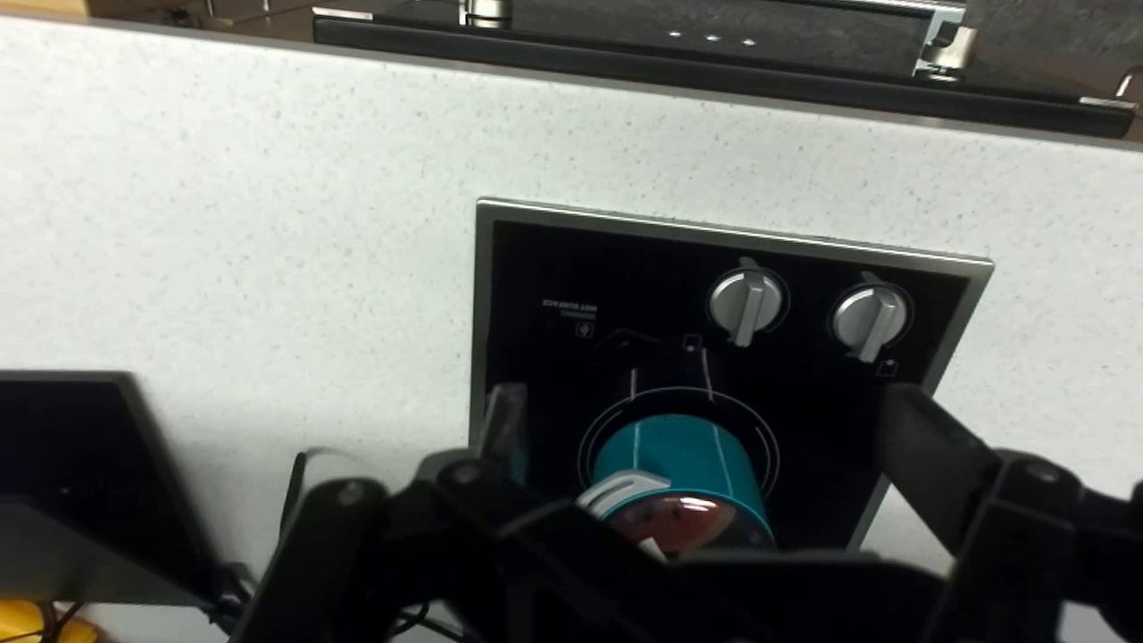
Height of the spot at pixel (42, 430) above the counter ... 0.018 meters
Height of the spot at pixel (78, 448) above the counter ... 0.018 meters
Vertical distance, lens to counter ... 0.354 meters
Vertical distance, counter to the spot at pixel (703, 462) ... 0.062 meters
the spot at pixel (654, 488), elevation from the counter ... 0.086 meters
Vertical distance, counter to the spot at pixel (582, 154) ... 0.000 meters
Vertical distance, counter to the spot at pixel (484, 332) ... 0.000 meters
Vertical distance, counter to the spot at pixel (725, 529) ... 0.090 meters
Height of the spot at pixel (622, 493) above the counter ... 0.086 meters
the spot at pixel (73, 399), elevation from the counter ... 0.018 meters
